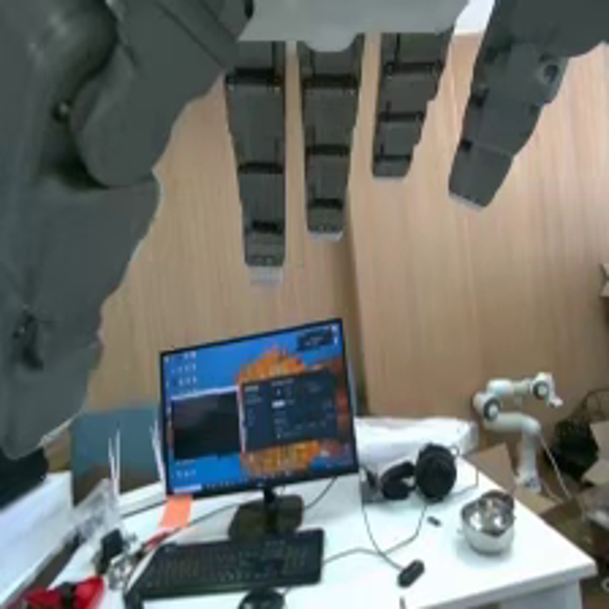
### With the gripper opened to 200 mm, will the metal bowl at pixel column 490, row 520 fit between the fingers? Write 1 for yes and 0 for no.
1

### Calculate the distance from the monitor at pixel column 259, row 409 to the metal bowl at pixel column 490, row 520. (Unit: millimeters) Just the number.
601

